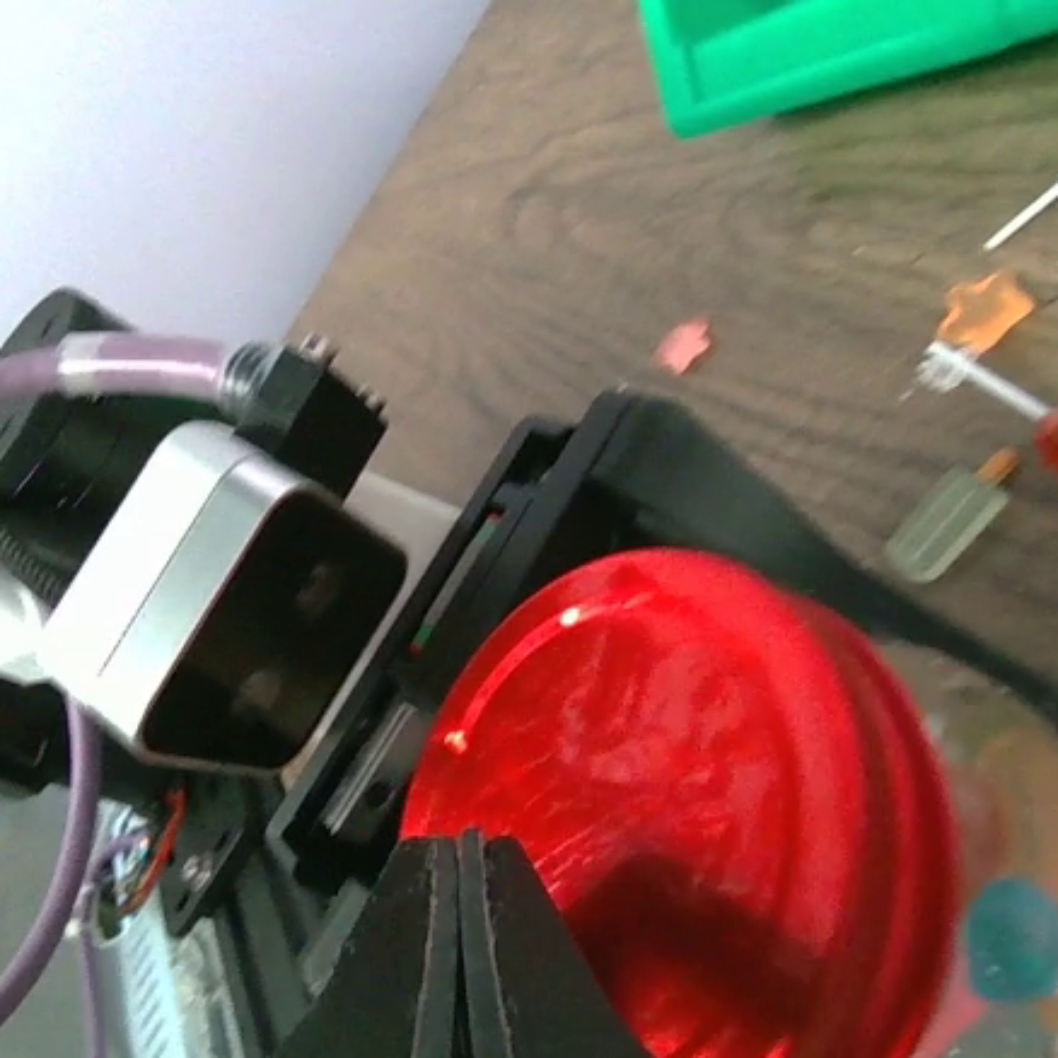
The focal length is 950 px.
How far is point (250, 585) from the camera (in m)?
0.124
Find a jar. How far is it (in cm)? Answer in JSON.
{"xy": [851, 894], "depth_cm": 7.4}
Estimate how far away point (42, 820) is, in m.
0.648
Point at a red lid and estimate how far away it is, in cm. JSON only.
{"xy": [706, 762], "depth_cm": 8.9}
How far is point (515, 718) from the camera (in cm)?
11.1
